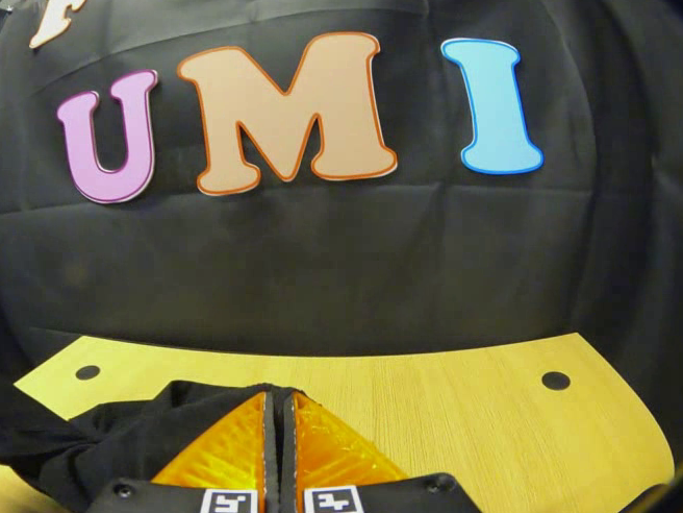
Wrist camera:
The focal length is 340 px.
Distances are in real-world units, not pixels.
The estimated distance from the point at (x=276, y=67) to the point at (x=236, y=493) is 0.680 m.
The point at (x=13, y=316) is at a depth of 0.659 m.
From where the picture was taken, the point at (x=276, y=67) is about 0.548 m away.
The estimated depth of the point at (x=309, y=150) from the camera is 0.588 m.
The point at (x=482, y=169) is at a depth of 0.602 m.
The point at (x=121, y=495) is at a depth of 0.048 m.
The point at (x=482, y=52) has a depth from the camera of 0.544 m.
